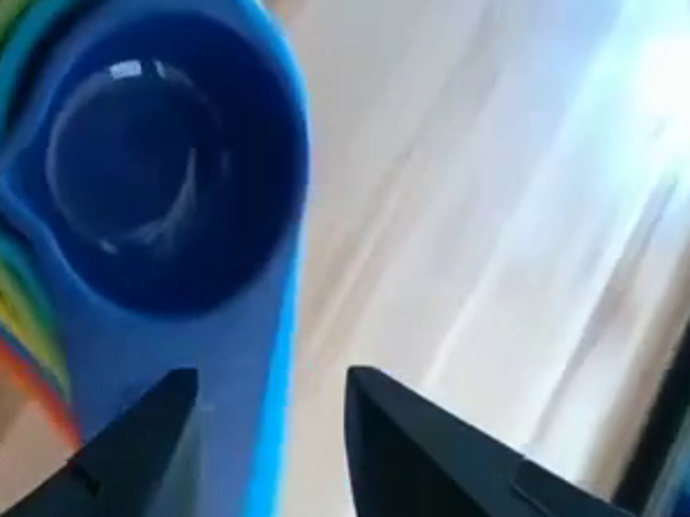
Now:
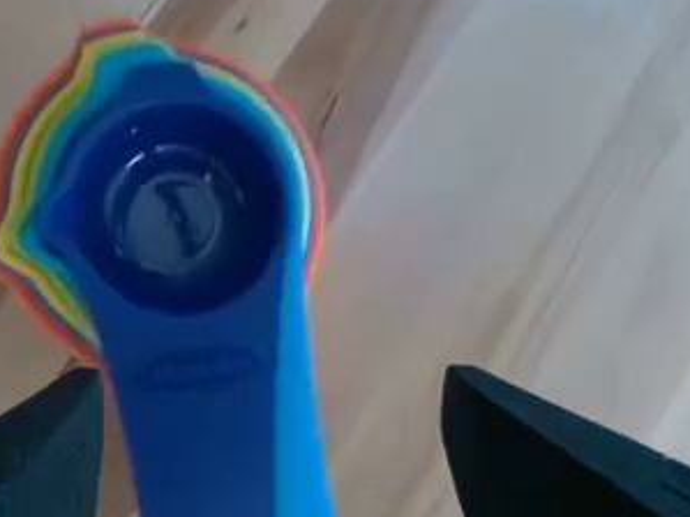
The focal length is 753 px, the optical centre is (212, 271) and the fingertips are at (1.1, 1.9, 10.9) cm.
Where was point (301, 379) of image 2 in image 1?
[279, 399]
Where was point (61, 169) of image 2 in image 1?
[24, 91]
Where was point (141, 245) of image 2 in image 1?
[82, 207]
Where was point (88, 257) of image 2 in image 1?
[56, 238]
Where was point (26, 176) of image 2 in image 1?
out of view
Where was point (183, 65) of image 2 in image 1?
out of view
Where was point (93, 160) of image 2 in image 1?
[67, 81]
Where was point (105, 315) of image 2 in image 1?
[79, 328]
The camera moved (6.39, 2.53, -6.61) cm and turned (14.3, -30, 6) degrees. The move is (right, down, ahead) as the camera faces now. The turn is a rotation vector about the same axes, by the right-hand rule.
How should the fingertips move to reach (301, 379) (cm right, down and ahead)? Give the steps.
Match in image 1: (279, 399)
Lens distortion: small
Corrected for the turn = (279, 399) rotated by (-14.3, 30, -6) degrees = (804, 631)
Shift in x = 804 - 301 = 503 px
Pixels from centre = 804 - 212 = 592 px
Depth = (focal length · move right - pixels from centre · move ahead) / shift = (753 · 6.39 - 592 · (-6.61)) / 503 = (4811.67 - (-3913.12)) / 503 = 8724.79 / 503 = 17.3 cm
Right of the camera = (x - centre x) · depth / focal length = (301 - 212) · 17.3 / 753 = 2.0 cm
Down from the camera = (y - centre y) · depth / focal length = (379 - 271) · 17.3 / 753 = 2.5 cm
From the fingertips = (right, down, depth) - fingertips = (2.0, 2.5, 17.3) - (1.1, 1.9, 10.9) = (0.9, 0.6, 6.4) cm
Between the fingers? no
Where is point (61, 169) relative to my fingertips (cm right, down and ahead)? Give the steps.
Match in image 1: (24, 91)
Lens distortion: small
Corrected for the turn = (24, 91) rotated by (-14.3, 30, -6) degrees = (421, 285)
Shift in x = 421 - 61 = 360 px
Pixels from centre = 421 - 212 = 209 px
Depth = (focal length · move right - pixels from centre · move ahead) / shift = (753 · 6.39 - 209 · (-6.61)) / 360 = (4811.67 - (-1381.49)) / 360 = 6193.16 / 360 = 17.2 cm
Right of the camera = (x - centre x) · depth / focal length = (61 - 212) · 17.2 / 753 = -3.4 cm
Down from the camera = (y - centre y) · depth / focal length = (169 - 271) · 17.2 / 753 = -2.3 cm
From the fingertips = (right, down, depth) - fingertips = (-3.4, -2.3, 17.2) - (1.1, 1.9, 10.9) = (-4.5, -4.2, 6.3) cm
Between the fingers? no
